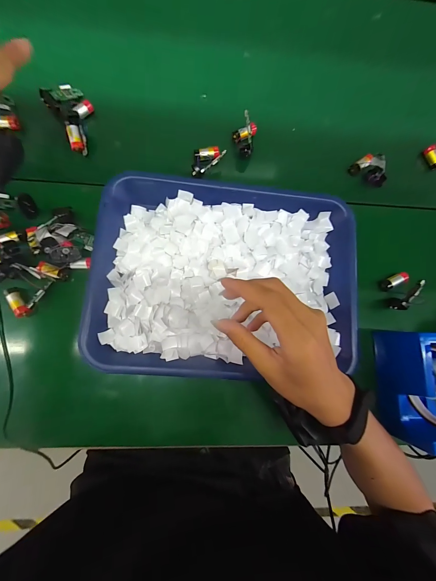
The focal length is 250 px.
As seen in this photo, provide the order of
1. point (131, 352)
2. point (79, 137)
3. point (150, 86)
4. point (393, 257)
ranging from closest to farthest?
1. point (131, 352)
2. point (79, 137)
3. point (150, 86)
4. point (393, 257)

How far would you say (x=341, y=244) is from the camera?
34.3 cm

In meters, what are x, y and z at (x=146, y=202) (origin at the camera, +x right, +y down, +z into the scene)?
(-0.099, -0.123, 0.345)

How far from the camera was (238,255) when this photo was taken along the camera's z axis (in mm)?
334

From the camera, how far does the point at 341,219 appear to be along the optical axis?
1.126 ft

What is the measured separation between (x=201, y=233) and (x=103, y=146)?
0.22 meters

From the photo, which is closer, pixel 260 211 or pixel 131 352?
pixel 131 352

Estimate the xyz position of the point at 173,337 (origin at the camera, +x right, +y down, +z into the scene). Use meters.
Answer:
(-0.055, 0.059, 0.307)

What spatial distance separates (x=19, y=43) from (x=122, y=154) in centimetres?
15.3

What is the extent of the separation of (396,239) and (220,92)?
37.7 cm

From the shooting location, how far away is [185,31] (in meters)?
0.36

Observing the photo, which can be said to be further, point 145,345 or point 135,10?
point 135,10

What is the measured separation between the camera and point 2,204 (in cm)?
32.7

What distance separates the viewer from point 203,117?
41.0cm

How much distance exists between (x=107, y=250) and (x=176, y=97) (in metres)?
0.28

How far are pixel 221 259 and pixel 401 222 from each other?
1.014 feet

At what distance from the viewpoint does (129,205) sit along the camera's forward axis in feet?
1.13

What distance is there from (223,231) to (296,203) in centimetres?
10.8

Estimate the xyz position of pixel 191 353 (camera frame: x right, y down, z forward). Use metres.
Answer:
(-0.033, 0.079, 0.312)

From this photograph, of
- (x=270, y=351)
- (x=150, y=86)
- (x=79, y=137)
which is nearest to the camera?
(x=270, y=351)

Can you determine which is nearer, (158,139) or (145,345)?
(145,345)

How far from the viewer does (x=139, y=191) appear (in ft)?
1.09

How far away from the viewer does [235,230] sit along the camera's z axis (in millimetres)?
343
